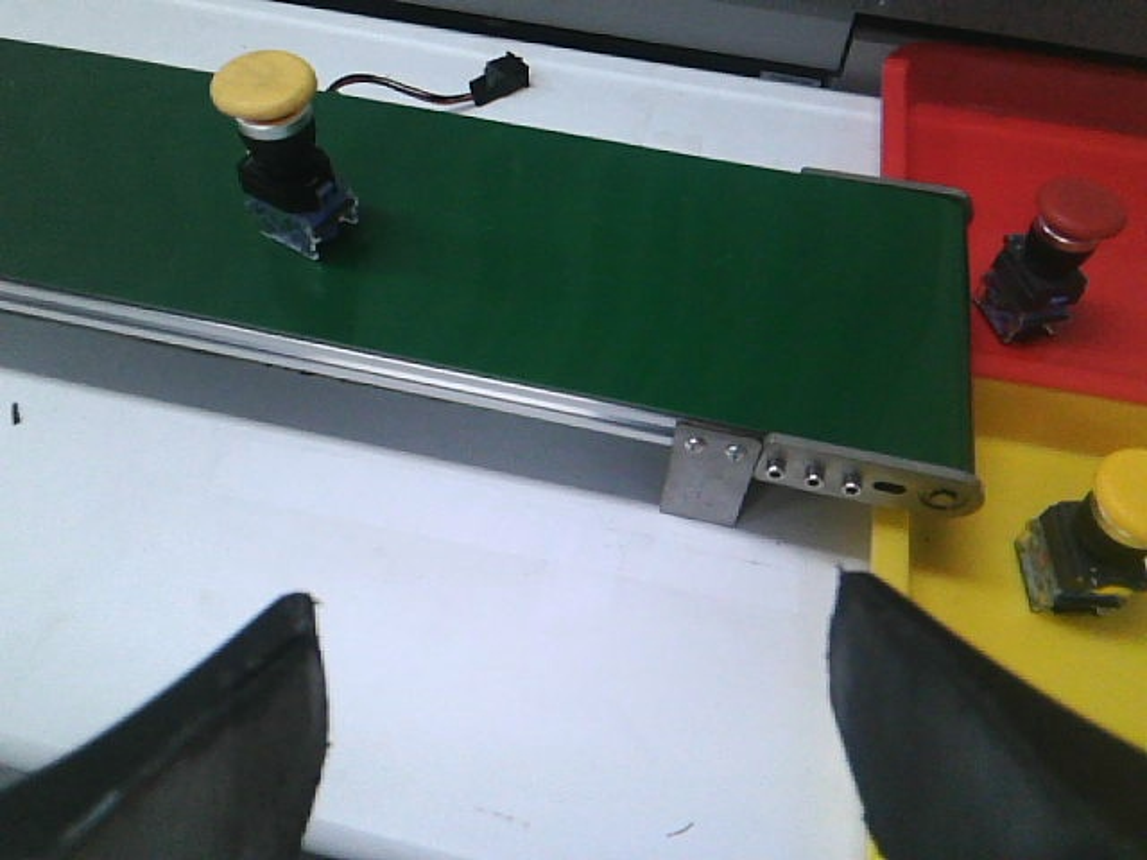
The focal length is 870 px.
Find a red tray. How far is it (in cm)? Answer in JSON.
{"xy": [993, 124], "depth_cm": 53.6}
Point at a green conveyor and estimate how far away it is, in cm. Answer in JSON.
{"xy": [631, 291], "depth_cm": 36.9}
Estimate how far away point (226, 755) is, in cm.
8.5
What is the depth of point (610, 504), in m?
0.393
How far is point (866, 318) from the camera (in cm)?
36.2
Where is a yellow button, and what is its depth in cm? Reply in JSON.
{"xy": [264, 85], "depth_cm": 32.9}
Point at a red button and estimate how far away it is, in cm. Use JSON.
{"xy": [1081, 210], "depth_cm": 38.6}
